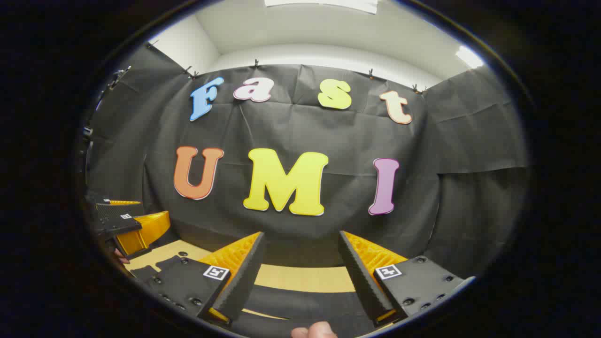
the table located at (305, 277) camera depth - 0.50 meters
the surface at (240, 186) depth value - 0.61 meters
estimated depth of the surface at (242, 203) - 0.60 meters
